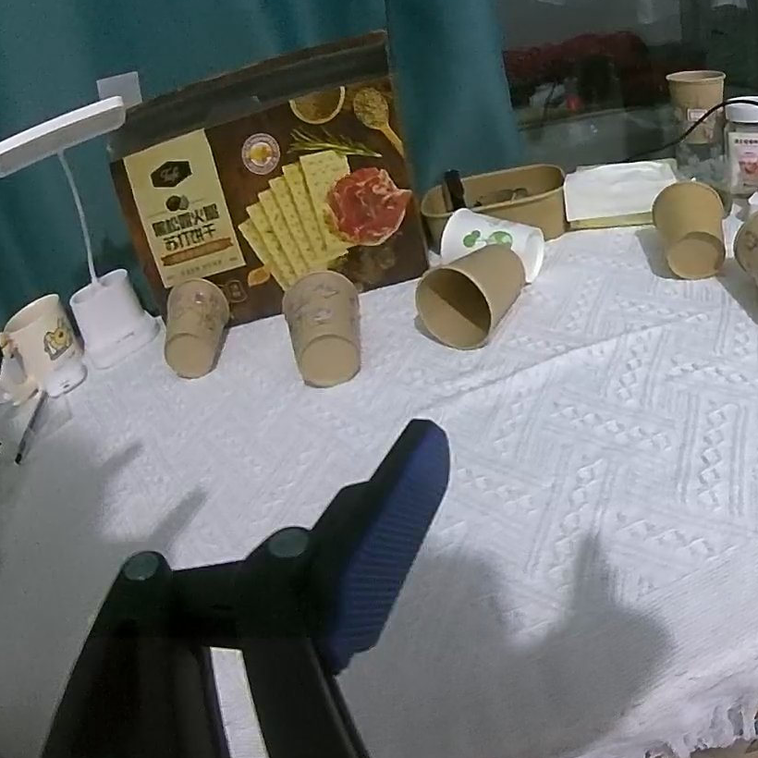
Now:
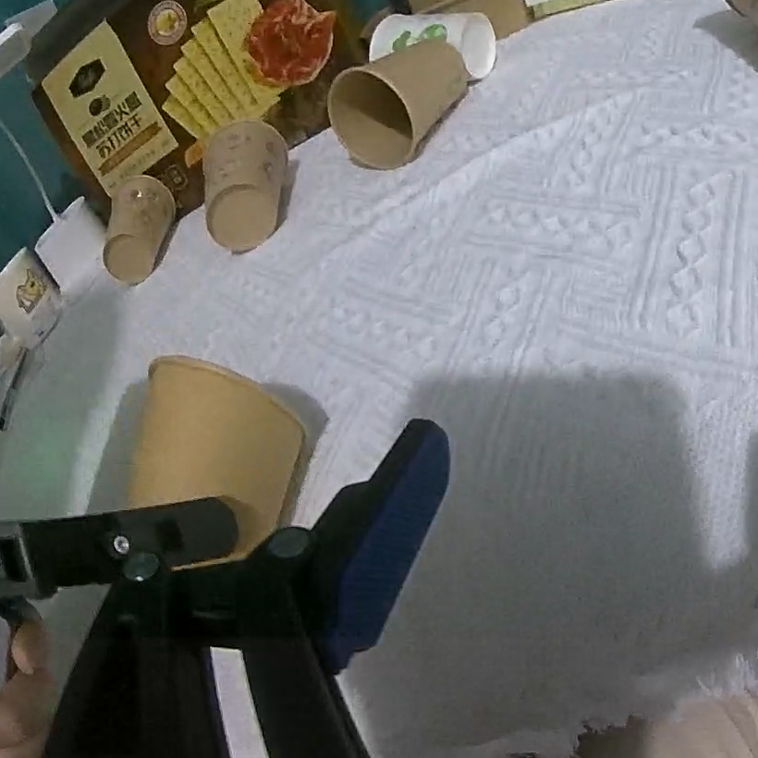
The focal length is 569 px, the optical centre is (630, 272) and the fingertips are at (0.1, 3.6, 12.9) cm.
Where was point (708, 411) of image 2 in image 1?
[727, 554]
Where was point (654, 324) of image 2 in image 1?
[690, 501]
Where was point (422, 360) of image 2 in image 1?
[524, 510]
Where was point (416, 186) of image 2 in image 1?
[492, 372]
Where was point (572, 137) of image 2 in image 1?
[619, 358]
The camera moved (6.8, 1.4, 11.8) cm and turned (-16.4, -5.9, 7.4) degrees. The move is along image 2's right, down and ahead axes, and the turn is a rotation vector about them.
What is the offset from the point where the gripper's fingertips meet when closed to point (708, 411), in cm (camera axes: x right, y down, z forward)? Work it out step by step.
Same point in image 1: (727, 554)
Lens distortion: too large to triangulate
Depth by eye ≈ 16.8 cm
Right of the camera = (x - centre x) · depth / focal length = (708 - 630) · 16.8 / 569 = 2.3 cm
Down from the camera = (y - centre y) · depth / focal length = (411 - 272) · 16.8 / 569 = 4.1 cm
Offset = (right, down, depth) - fingertips = (2.3, 4.1, 16.8) - (0.1, 3.6, 12.9) = (2.2, 0.5, 3.9) cm
Between the fingers? no
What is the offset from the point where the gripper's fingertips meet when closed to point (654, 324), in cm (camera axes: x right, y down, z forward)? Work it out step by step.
Same point in image 1: (690, 501)
Lens distortion: too large to triangulate
Depth by eye ≈ 19.8 cm
Right of the camera = (x - centre x) · depth / focal length = (654 - 630) · 19.8 / 569 = 0.8 cm
Down from the camera = (y - centre y) · depth / focal length = (324 - 272) · 19.8 / 569 = 1.8 cm
Offset = (right, down, depth) - fingertips = (0.8, 1.8, 19.8) - (0.1, 3.6, 12.9) = (0.7, -1.8, 6.9) cm
Between the fingers? no
